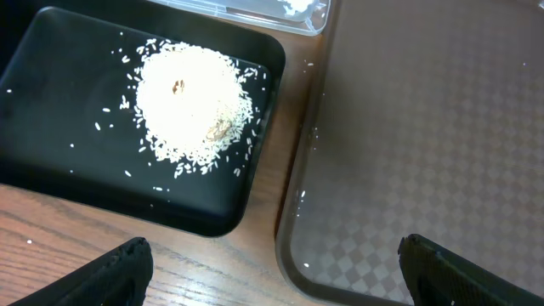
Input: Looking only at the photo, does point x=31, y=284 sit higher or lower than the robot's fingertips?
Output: lower
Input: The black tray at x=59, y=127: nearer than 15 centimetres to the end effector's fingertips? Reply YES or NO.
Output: NO
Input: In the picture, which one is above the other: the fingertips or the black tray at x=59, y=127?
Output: the black tray at x=59, y=127
